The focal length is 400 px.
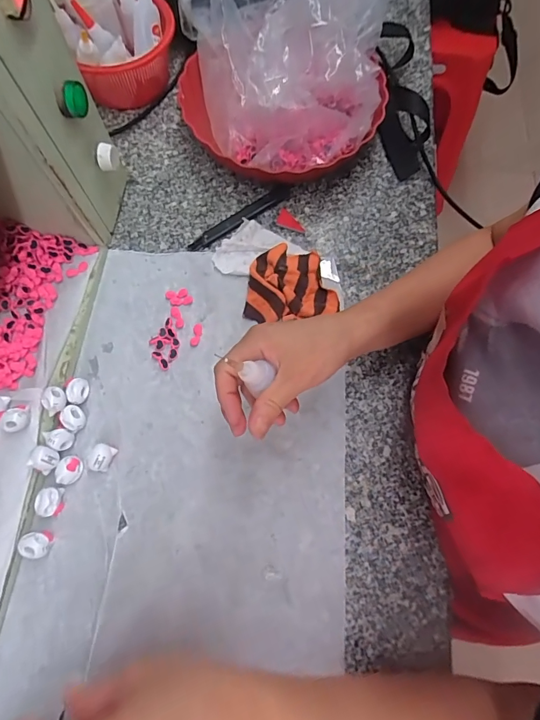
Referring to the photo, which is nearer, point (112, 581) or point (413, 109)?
point (112, 581)

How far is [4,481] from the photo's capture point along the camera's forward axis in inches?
14.59

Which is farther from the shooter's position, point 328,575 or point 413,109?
point 413,109

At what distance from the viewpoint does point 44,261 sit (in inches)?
17.19

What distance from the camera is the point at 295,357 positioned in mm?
302

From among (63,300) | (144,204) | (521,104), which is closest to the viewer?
(63,300)

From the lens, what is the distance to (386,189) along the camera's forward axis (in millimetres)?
498

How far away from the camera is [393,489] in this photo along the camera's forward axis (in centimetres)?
38.5

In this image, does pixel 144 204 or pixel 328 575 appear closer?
pixel 328 575

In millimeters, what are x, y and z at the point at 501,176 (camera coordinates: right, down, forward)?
(827, -655, 1444)

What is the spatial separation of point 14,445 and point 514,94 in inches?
66.13

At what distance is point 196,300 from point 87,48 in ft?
1.016

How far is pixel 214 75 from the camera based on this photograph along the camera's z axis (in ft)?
1.664

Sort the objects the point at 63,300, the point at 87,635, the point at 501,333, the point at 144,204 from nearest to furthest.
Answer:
the point at 501,333 < the point at 87,635 < the point at 63,300 < the point at 144,204

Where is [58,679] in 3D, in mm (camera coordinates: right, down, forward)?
(-175, 266, 335)

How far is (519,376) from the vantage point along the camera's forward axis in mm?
228

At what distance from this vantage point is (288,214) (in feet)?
1.591

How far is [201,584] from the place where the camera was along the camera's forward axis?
1.159ft

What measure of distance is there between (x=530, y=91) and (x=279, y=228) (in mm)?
1371

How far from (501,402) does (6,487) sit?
409 millimetres

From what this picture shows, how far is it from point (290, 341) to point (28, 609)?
0.323 meters

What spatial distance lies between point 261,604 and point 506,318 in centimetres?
30.3

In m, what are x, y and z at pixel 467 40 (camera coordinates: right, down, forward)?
(0.463, -0.748, 0.945)
